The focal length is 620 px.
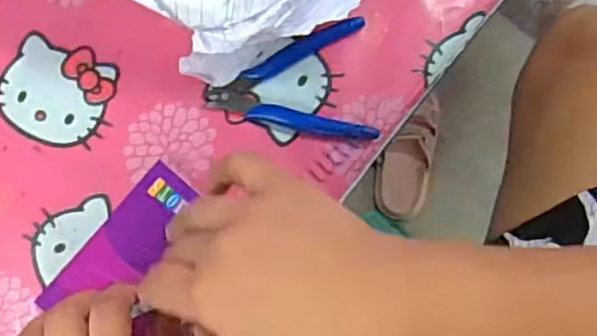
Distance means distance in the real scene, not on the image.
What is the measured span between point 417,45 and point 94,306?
0.27m

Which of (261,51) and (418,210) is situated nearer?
(261,51)

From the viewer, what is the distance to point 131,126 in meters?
0.45

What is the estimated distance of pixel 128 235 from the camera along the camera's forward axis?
433 millimetres

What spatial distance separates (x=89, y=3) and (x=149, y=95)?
80 mm

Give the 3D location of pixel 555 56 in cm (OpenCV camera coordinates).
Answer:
(23.8, -10.3, 57.8)

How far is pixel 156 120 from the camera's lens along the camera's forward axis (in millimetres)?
448

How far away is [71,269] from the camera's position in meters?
0.44

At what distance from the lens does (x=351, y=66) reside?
17.39 inches

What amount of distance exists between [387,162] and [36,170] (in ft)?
2.48

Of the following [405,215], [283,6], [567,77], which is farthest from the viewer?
[405,215]

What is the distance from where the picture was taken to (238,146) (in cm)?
44.4

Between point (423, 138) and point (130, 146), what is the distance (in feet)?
2.39

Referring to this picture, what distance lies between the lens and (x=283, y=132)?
44.2cm

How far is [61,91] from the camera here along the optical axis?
1.472 feet

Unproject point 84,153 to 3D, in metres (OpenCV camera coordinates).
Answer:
(-0.153, -0.011, 0.448)

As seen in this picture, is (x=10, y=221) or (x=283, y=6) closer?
(x=283, y=6)

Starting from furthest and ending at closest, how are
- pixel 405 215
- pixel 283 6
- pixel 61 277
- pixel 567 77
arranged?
pixel 405 215 > pixel 567 77 > pixel 61 277 > pixel 283 6

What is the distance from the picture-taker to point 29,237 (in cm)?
44.4

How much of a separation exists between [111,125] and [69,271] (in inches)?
4.20

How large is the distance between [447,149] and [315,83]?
2.714 ft

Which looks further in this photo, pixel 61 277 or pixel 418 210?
pixel 418 210

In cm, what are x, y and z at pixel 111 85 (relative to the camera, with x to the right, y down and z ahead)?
(-13.5, -5.9, 45.0)
